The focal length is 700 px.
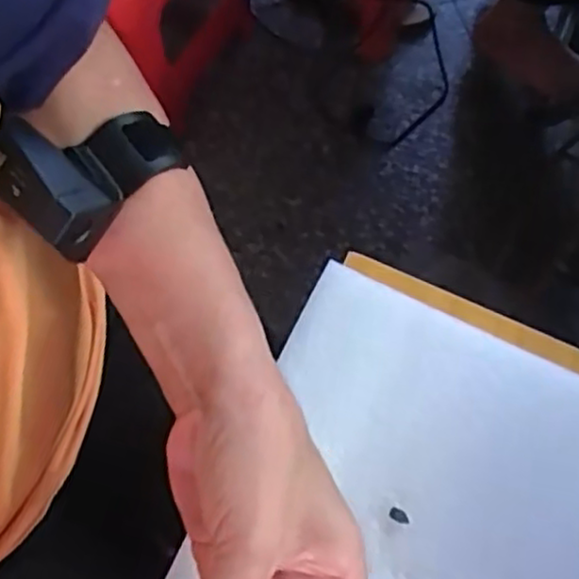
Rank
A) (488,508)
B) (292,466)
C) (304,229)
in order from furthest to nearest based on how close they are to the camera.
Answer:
(304,229) → (488,508) → (292,466)

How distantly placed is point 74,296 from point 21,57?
153 mm

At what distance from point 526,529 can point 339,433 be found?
0.108 m

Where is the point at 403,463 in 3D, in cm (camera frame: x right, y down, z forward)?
(6.2, 9.2, 39.6)

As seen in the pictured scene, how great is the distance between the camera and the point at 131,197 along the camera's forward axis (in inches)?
13.18

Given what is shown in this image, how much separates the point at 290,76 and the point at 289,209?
12.38 inches

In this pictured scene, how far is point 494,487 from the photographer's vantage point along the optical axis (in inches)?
15.40

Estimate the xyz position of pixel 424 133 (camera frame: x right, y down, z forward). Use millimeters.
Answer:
(236, -275, 1201)

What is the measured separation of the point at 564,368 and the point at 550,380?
0.66 inches

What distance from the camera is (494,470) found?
39.3 centimetres

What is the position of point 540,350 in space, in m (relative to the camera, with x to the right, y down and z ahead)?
(0.150, 0.034, 0.427)

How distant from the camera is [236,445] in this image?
29.4cm

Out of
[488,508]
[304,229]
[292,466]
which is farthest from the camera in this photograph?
[304,229]

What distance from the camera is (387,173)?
3.735 feet

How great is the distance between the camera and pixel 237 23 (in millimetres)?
1264

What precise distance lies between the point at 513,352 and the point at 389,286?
81 mm

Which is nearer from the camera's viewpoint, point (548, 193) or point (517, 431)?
point (517, 431)

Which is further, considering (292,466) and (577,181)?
(577,181)

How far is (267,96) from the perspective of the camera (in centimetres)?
122.4

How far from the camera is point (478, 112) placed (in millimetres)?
1249

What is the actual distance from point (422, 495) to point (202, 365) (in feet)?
0.502

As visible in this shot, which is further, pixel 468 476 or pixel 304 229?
pixel 304 229

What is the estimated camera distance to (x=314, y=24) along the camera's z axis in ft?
4.307
